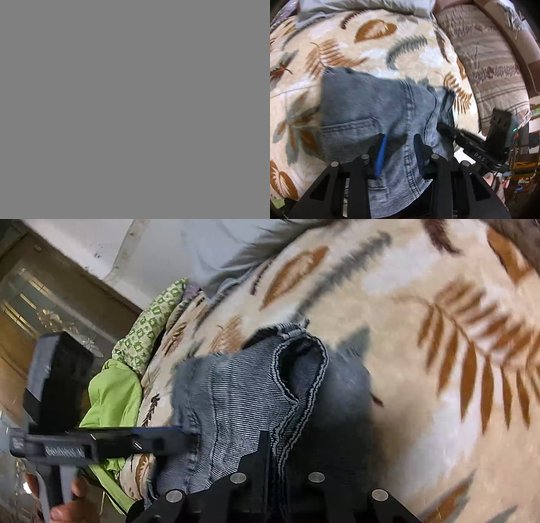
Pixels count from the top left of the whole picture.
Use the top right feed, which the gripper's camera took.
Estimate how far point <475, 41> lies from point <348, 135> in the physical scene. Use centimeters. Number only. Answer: 58.3
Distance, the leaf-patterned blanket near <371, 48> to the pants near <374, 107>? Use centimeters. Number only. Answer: 17.8
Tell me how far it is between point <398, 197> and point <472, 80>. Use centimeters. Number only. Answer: 45.0
